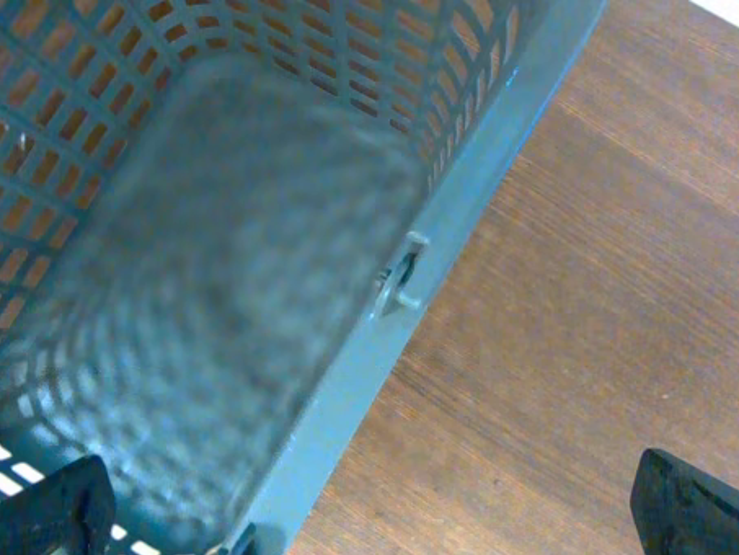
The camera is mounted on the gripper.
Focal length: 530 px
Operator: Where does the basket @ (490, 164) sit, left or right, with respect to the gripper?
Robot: right
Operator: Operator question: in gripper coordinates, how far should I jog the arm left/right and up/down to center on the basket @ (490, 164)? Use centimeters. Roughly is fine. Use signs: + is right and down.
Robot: (3, -4)
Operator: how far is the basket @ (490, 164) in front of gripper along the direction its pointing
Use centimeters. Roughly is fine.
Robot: 9
